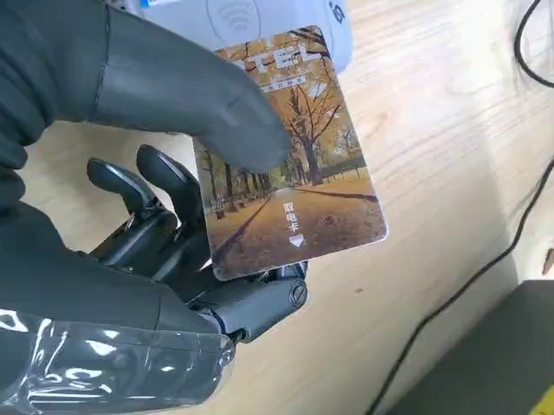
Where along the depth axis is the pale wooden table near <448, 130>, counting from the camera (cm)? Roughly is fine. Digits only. 30
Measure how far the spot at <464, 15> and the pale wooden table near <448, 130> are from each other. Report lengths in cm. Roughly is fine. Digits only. 9
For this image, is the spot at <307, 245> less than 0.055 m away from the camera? no
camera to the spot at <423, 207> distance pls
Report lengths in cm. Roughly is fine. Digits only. 30
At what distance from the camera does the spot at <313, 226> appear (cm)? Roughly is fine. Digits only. 12
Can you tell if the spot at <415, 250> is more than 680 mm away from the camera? no
